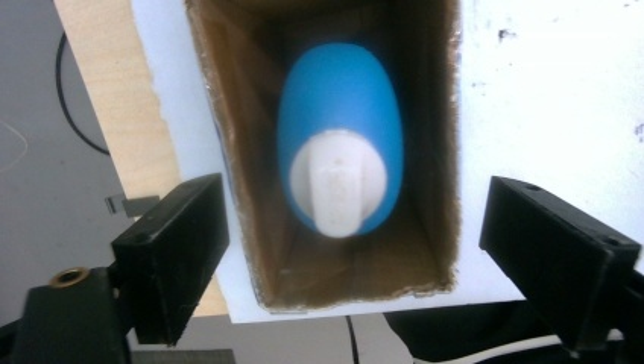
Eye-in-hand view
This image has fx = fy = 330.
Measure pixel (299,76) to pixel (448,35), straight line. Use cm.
5.9 centimetres

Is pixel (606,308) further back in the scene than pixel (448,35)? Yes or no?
No

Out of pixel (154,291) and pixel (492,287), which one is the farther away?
Pixel (492,287)

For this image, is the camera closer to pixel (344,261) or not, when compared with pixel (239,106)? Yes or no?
No

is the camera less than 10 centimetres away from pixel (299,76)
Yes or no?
No

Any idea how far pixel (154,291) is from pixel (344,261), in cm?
12.8 centimetres

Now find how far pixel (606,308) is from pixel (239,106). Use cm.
14.6 centimetres

